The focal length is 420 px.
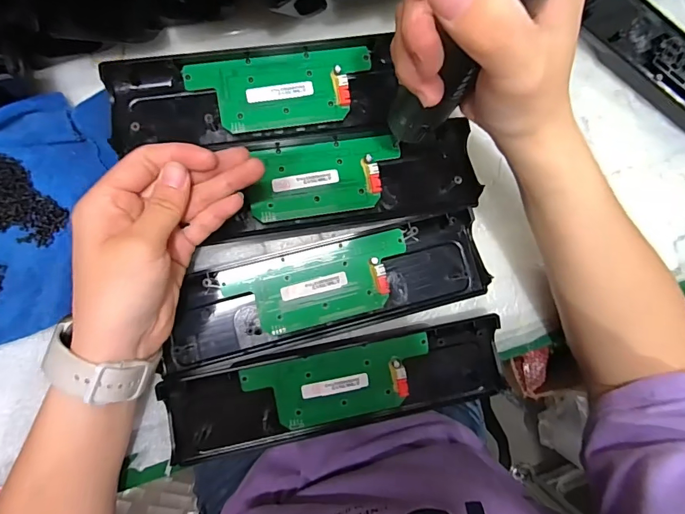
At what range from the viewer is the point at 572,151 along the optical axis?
22.2 cm

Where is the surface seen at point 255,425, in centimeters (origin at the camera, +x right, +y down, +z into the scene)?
(-6.3, 12.2, 30.7)

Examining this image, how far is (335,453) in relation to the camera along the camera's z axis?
1.294 ft

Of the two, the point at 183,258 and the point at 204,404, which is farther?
the point at 204,404

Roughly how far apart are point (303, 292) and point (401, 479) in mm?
156

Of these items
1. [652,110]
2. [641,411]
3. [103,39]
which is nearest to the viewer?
[641,411]

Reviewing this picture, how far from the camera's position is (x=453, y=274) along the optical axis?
327 mm

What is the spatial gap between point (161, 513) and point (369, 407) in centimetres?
75.2

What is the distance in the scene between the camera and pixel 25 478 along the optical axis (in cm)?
24.0

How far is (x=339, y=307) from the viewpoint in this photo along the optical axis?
0.311 m

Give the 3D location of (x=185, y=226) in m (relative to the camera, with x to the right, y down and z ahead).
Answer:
(-0.099, -0.019, 0.266)

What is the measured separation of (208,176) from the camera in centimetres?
26.5

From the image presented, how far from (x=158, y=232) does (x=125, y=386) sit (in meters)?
0.088

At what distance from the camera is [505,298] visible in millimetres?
335

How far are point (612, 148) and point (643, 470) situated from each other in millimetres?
243

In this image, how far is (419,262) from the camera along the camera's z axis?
326mm

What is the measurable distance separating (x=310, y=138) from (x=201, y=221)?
0.109 metres

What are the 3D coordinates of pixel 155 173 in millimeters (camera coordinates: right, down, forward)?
(-109, -49, 247)

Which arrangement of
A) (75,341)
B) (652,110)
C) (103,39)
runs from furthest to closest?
(652,110) > (103,39) > (75,341)

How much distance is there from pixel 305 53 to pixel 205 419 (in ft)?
0.917

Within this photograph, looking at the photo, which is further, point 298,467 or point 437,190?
point 298,467

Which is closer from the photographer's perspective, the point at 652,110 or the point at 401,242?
the point at 401,242

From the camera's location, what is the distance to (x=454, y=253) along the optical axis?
32.9 cm
